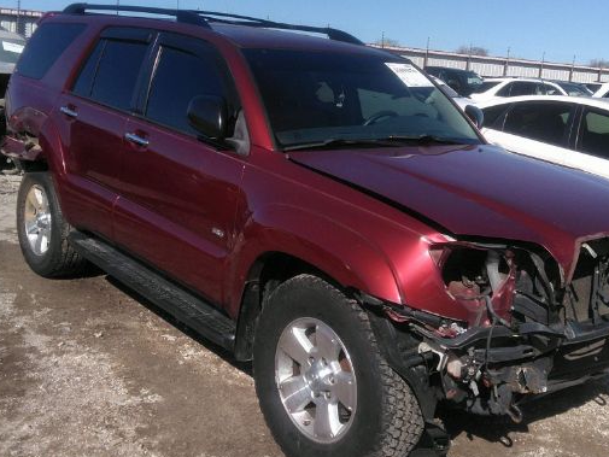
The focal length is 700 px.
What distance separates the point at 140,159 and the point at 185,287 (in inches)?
30.5

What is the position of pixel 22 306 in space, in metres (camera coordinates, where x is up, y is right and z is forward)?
(-0.52, -1.89, 4.83)

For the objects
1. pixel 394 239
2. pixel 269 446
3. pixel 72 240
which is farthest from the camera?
pixel 72 240

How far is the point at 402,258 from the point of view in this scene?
261cm

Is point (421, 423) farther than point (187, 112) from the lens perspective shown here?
No

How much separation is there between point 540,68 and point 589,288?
3563cm

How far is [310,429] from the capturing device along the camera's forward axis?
10.2 ft

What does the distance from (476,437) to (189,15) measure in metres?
2.89

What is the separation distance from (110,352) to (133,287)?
0.44m

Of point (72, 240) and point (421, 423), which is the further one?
point (72, 240)

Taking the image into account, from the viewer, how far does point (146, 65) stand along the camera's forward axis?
4.18 metres

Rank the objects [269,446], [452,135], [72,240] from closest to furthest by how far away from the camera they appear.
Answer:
[269,446] < [452,135] < [72,240]

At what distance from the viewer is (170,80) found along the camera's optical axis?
3.99 meters

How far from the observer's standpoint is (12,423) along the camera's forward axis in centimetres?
343

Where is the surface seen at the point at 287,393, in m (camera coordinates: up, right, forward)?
(-0.72, -0.07, 3.16)

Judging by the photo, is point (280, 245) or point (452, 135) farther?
point (452, 135)

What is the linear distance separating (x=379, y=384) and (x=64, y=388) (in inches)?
74.9

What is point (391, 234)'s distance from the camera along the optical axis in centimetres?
267

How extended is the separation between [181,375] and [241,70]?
171cm

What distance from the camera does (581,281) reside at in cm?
302

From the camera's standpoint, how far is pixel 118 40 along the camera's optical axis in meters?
4.54

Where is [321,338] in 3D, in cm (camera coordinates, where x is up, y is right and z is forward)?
(-45, 7, 295)

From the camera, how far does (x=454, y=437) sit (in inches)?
139
